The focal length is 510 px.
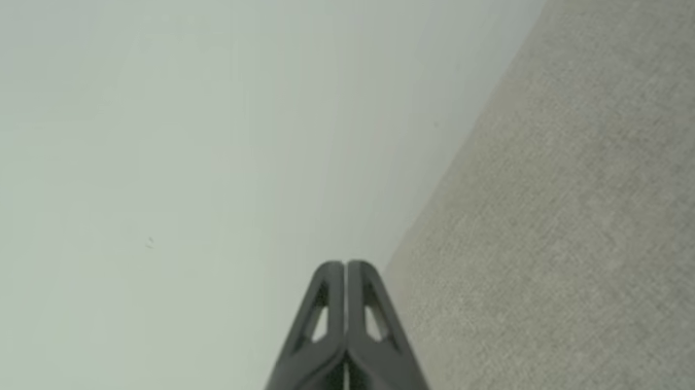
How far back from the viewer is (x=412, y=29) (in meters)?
0.58

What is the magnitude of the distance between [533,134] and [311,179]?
38.5 centimetres

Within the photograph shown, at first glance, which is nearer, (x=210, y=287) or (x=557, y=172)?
(x=557, y=172)

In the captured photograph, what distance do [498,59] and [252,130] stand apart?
299 millimetres

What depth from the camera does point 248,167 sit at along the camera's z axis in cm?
64.4

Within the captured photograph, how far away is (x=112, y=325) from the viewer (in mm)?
746

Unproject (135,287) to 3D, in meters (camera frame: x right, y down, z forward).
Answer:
(-0.310, 0.135, 0.717)

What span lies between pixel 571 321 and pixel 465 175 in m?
0.18

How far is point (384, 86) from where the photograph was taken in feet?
1.98

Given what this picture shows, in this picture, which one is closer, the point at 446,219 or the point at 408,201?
the point at 446,219

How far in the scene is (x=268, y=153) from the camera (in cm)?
63.6

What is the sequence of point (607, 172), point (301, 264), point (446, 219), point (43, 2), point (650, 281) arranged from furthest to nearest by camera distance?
point (301, 264) → point (43, 2) → point (446, 219) → point (607, 172) → point (650, 281)

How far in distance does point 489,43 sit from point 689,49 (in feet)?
1.28

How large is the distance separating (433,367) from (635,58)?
0.20 meters

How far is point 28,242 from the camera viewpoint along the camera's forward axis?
0.68 meters

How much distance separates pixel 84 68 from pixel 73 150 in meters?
0.11

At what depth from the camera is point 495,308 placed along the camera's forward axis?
0.858 ft

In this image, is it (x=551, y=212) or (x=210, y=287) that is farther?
(x=210, y=287)

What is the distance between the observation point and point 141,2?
0.56 m

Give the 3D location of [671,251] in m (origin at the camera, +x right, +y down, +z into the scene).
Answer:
(0.117, 0.020, 0.180)

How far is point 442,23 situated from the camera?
0.58 meters

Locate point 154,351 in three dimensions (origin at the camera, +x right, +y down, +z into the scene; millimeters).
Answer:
(-307, 248, 771)

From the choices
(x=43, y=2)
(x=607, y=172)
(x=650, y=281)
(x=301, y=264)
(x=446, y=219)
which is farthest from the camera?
(x=301, y=264)
